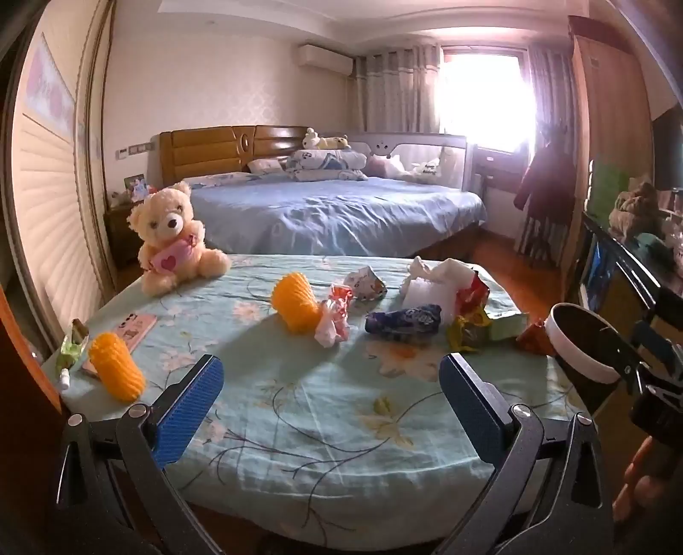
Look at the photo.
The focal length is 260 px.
Please tell me the depth of the spot at pixel (x=215, y=73) as seen from the camera. Roughly is fine. Answer: 1.9 m
How far away does the spot at pixel (x=393, y=125) sit from the point where this was shot? Roughly is fine. Answer: 2.8 m
Camera distance of the spot at pixel (x=494, y=137)? Roughly is fine. Answer: 2.1 m
